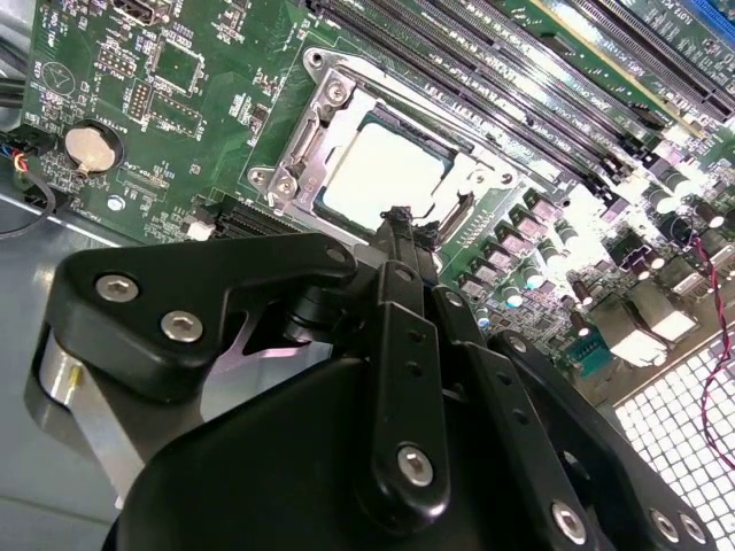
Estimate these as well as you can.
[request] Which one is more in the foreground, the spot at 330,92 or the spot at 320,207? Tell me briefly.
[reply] The spot at 330,92, by the look of it.
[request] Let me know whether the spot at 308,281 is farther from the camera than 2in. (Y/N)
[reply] Y
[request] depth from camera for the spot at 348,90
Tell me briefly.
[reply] 6.9in from the camera.
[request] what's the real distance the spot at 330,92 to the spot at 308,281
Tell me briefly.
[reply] Roughly 4.0in in a straight line.
